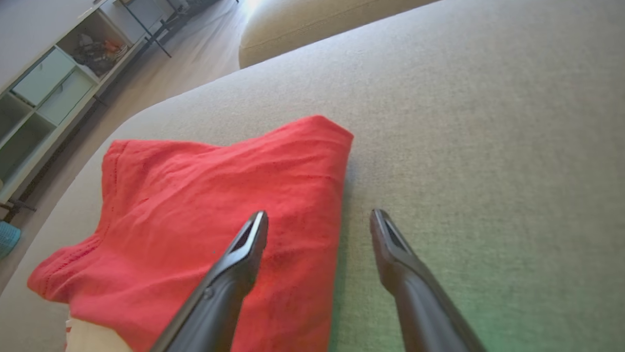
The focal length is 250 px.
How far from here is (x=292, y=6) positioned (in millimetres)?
483

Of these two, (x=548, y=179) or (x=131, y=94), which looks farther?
(x=131, y=94)

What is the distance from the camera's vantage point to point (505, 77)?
15.5 centimetres

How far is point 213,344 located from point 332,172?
0.097 m

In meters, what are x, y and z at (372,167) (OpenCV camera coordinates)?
(0.037, -0.005, 0.156)

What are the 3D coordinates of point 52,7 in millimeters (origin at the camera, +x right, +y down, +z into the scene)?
(-1982, -1292, 1905)

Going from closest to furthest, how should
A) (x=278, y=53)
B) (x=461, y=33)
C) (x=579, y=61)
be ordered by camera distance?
(x=579, y=61) < (x=461, y=33) < (x=278, y=53)

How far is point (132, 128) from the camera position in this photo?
420 mm

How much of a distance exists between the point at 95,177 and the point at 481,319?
46.8 centimetres

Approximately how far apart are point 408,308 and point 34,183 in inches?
100.15

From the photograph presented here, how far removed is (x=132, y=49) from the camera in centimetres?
214.2

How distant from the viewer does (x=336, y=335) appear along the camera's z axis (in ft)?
0.374

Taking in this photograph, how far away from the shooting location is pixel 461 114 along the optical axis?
0.497ft

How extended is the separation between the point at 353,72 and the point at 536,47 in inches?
4.92

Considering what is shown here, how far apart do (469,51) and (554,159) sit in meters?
0.103

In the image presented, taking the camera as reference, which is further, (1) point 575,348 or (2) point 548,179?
(2) point 548,179

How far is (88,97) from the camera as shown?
1.774 m

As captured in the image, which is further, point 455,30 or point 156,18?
point 156,18

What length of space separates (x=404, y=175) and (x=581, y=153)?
0.080 m

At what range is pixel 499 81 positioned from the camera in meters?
0.155

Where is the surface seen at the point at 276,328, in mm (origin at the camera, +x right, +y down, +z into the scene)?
(-16, 65, 103)

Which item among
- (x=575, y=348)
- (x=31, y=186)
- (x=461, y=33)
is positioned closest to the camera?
(x=575, y=348)

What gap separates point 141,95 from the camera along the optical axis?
178.9 cm
